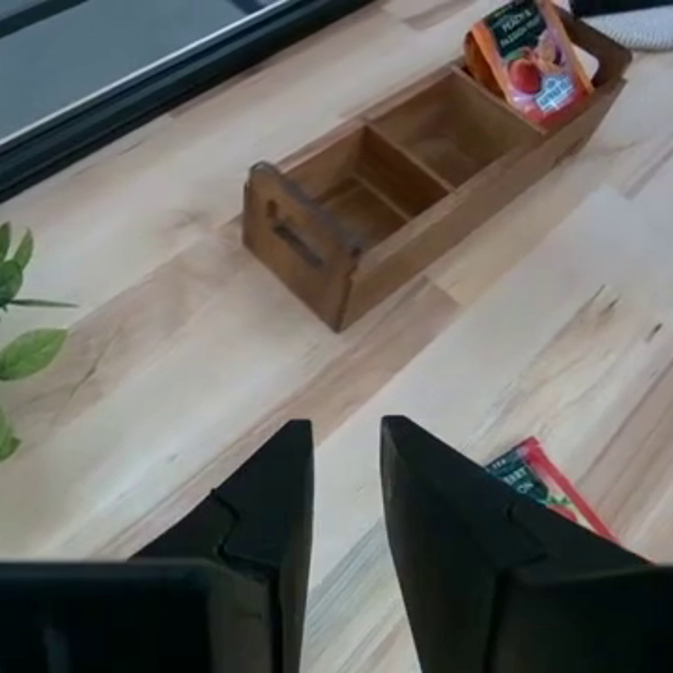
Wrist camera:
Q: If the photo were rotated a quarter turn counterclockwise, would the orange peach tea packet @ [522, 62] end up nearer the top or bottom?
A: top
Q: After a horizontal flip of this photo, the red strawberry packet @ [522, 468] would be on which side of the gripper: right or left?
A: left
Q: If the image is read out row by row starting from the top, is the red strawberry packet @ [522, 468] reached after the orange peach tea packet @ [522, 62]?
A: yes
